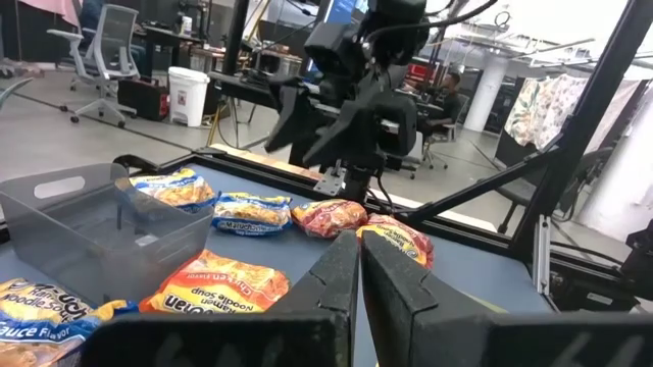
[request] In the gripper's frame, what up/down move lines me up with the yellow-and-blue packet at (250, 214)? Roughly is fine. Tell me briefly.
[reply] Go 0.16 m down.
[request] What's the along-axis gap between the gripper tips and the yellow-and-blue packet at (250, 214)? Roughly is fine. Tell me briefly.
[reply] That'd be 0.37 m.
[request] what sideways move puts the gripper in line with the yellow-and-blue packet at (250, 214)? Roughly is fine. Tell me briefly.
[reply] 0.14 m left.
